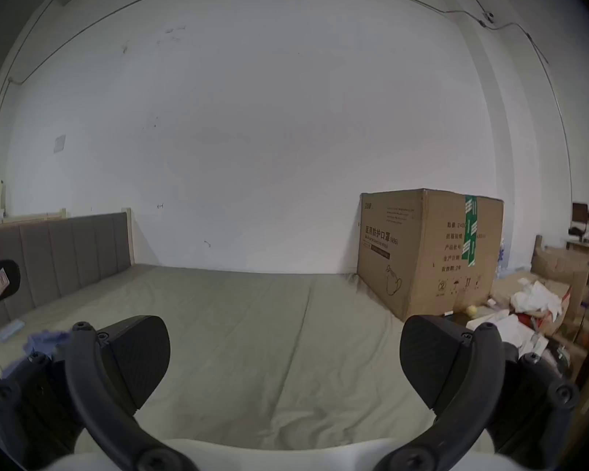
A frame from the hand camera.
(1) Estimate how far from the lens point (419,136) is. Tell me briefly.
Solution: 1145 millimetres.
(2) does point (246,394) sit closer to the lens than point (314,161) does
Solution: Yes.
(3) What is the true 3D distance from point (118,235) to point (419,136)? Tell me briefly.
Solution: I get 2080 millimetres.
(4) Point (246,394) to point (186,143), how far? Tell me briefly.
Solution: I'd say 1291 millimetres.
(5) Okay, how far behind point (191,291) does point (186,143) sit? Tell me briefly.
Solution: Close to 197 millimetres.
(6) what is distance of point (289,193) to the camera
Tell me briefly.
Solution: Around 1173 millimetres.
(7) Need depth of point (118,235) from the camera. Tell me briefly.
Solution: Estimated at 978 millimetres.
